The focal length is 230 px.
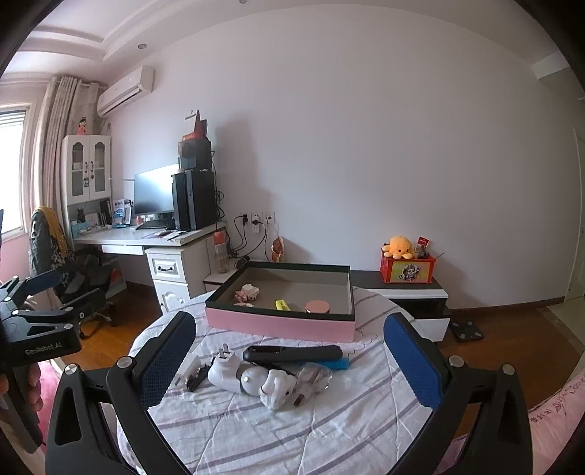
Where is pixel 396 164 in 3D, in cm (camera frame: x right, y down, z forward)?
(69.8, -55.0, 125.0)

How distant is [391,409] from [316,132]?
57.47 inches

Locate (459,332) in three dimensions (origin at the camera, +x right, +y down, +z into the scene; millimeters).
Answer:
(1249, 596, 1209)

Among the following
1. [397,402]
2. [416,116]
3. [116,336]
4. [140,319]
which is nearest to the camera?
[397,402]

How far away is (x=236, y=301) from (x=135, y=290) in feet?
7.222

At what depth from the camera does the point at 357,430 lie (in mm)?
191

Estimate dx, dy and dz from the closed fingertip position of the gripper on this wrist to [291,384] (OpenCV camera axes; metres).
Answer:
(0.004, 0.132, 0.118)

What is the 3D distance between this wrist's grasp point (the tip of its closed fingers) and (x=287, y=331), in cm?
27.3

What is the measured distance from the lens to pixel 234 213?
1568mm

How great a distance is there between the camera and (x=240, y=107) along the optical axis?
1354mm

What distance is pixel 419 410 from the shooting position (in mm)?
198

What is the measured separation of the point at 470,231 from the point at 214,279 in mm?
1789

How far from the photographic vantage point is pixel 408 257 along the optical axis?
1.185m

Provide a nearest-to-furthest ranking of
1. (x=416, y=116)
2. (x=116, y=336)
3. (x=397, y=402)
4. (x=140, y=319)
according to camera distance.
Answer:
(x=397, y=402)
(x=416, y=116)
(x=116, y=336)
(x=140, y=319)

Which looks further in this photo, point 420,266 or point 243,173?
point 243,173

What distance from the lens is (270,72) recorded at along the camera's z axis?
124.1cm

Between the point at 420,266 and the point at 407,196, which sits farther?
the point at 407,196

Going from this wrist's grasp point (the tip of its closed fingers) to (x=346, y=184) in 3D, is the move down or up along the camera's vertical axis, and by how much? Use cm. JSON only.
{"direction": "up", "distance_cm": 45.3}

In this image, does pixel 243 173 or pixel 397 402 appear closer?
pixel 397 402

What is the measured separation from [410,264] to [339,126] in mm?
968

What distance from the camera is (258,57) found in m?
1.216

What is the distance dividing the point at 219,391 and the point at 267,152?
142.7cm

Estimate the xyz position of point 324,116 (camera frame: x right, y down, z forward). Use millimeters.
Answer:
(236, -873, 1266)

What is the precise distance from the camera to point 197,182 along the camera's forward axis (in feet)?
4.152

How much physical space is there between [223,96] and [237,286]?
152.6cm

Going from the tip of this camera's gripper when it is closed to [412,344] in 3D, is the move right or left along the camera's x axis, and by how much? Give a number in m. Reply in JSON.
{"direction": "right", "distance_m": 0.052}

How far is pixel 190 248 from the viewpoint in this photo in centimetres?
118.8
